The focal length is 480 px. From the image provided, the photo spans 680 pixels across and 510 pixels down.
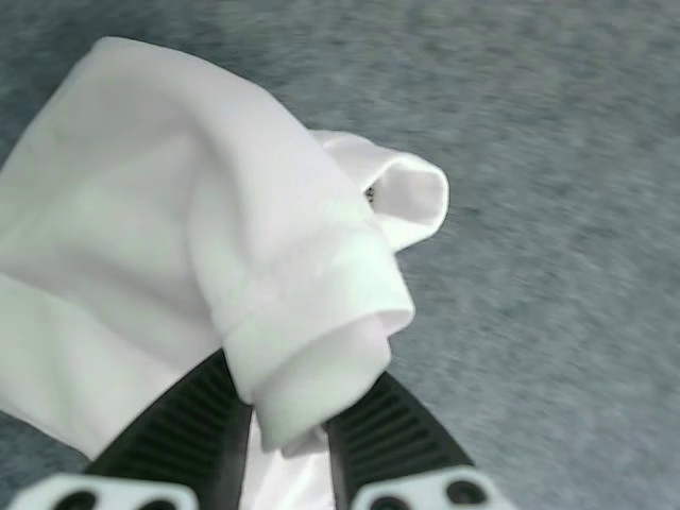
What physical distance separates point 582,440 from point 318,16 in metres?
0.22

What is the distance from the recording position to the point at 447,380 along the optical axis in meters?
0.21

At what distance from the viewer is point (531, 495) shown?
21.7 cm

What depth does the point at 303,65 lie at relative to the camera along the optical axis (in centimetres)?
21.2

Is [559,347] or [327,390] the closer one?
[327,390]

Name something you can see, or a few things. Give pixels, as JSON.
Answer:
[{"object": "plain white shirt", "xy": [182, 203]}]

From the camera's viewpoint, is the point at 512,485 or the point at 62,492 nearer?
the point at 62,492

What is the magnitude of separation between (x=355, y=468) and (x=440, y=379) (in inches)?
5.49

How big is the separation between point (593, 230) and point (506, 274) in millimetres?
48

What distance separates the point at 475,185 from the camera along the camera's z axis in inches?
8.65

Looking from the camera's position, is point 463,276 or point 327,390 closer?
point 327,390

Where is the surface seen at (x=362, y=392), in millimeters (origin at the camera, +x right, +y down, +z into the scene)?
(6, 29, 99)

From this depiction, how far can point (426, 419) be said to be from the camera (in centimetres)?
9.2

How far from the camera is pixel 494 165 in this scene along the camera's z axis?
0.22 m

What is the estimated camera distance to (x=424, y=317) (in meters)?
0.21

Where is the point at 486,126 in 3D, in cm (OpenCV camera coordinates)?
(7.0, -5.6, 22.1)

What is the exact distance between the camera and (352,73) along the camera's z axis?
21.4 cm
